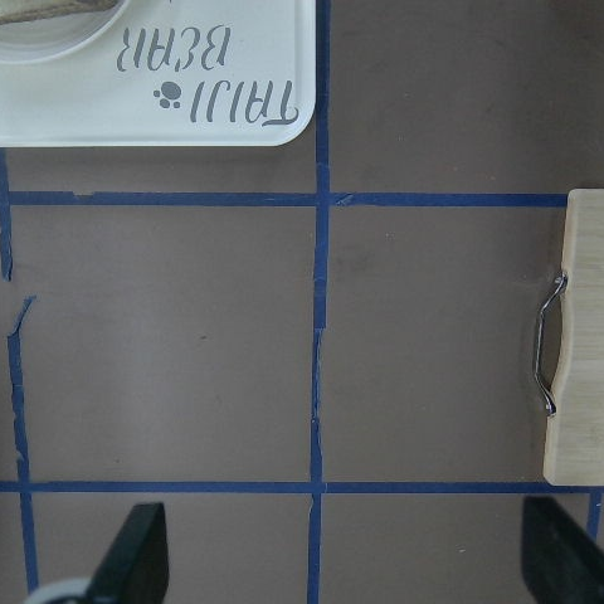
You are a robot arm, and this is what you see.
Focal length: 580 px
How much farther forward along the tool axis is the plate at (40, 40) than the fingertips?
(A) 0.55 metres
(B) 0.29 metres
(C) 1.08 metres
B

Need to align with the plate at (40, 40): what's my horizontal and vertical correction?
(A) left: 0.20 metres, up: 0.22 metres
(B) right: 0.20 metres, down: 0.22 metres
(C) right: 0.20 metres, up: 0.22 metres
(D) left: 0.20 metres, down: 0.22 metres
A

